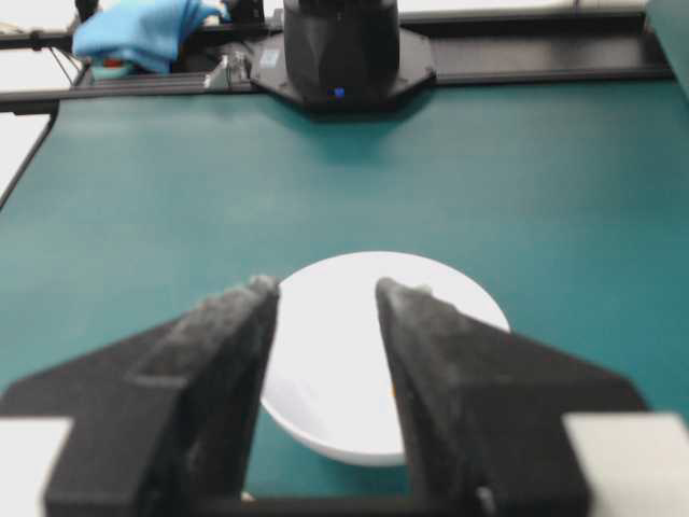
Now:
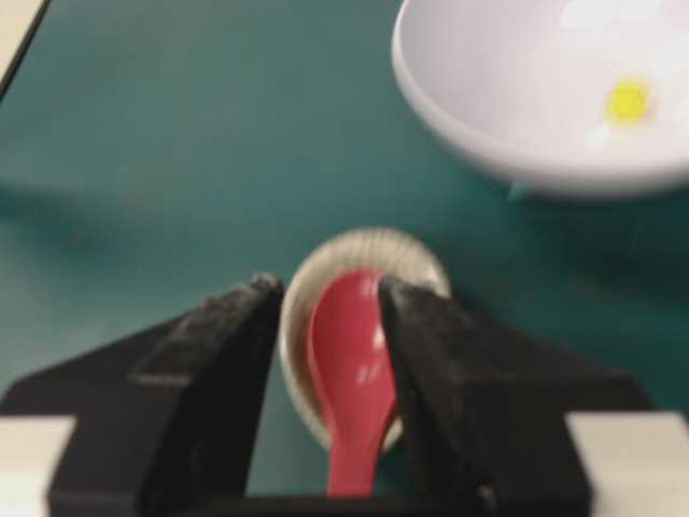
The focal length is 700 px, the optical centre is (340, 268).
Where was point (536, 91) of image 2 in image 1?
[349, 381]
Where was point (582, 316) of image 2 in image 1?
out of view
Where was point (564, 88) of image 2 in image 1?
[368, 381]
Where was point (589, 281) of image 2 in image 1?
out of view
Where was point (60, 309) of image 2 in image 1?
out of view
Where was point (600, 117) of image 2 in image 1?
[390, 405]
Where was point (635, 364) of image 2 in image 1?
out of view
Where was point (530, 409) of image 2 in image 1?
on the gripper
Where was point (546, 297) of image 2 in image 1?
out of view
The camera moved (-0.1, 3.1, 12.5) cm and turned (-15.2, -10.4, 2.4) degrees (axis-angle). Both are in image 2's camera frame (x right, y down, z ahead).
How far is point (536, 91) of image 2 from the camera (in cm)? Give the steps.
In image 1: (349, 381)
Lens distortion: small
Without the rotation = (349, 381) rotated by (15.2, 10.4, -2.4) degrees = (479, 191)
Disparity in y = 191 - 91 = 100 px
Pixels from centre = 191 - 268 = -77 px
Depth = (focal length * move down - pixels from centre * move ahead) / disparity = (700 * 3.1 - (-77) * 12.5) / 100 = (2170 - (-962.5)) / 100 = 3132.5 / 100 = 31.3 cm
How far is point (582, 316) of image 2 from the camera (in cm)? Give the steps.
In image 1: out of view, so can't triangulate
Depth ≈ 26.1 cm
